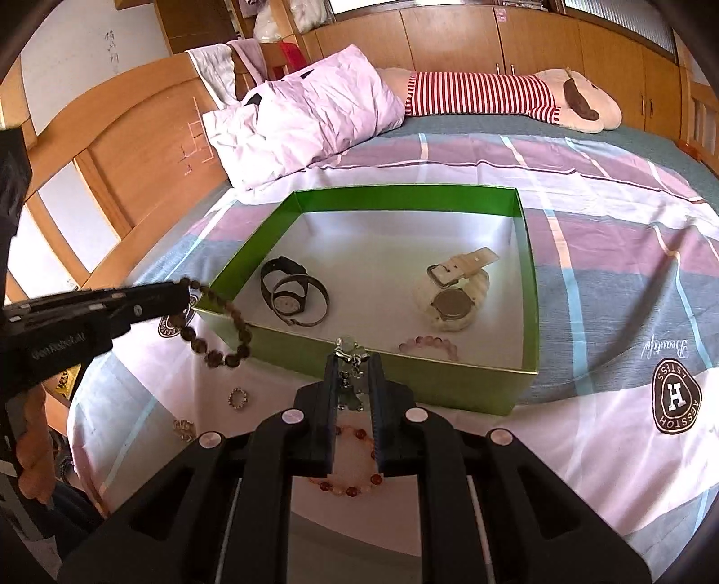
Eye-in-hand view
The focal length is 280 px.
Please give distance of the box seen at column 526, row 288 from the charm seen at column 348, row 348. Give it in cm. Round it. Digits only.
15

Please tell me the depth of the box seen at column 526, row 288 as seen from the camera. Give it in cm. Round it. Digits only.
18

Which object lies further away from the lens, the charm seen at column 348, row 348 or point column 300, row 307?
point column 300, row 307

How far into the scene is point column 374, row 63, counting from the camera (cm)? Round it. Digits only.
89

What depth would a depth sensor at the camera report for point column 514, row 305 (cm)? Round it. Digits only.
23

